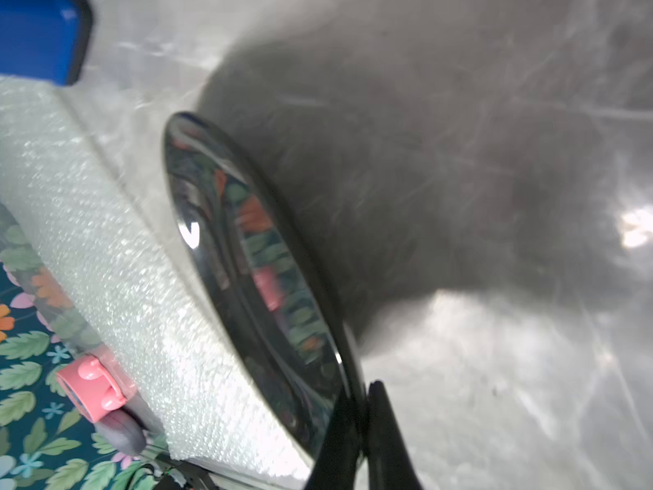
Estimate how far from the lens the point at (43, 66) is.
Depth: 16.2 cm.
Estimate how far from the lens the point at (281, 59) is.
Depth: 10.6 cm.
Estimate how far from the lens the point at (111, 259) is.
Depth: 27.6 cm.
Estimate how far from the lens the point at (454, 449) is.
Depth: 13.6 cm.
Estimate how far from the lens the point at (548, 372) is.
Depth: 9.6 cm.
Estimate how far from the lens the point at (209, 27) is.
Depth: 11.7 cm.
